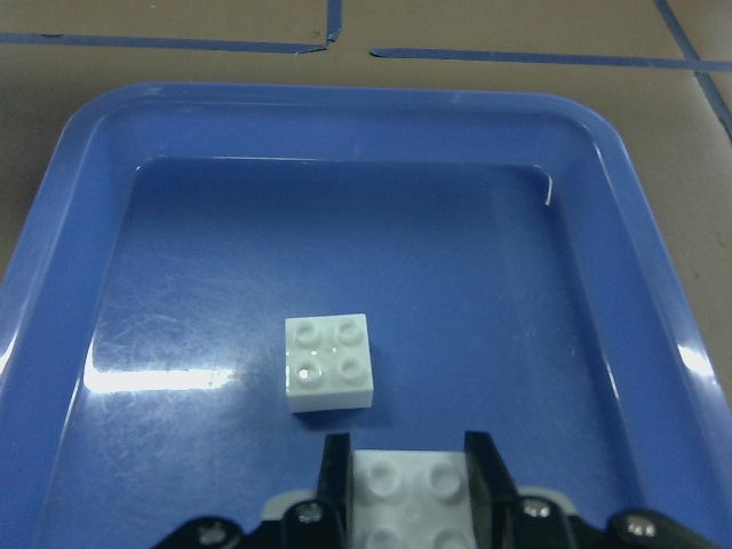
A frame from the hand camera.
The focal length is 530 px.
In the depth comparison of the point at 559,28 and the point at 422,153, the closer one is the point at 422,153.
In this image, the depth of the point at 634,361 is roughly 21.5 cm.
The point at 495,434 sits 20.6 cm from the camera.
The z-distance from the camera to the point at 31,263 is 20.2 cm.
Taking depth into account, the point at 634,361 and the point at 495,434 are 6.5 cm apart.
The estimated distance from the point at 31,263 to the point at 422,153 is 18.6 cm.
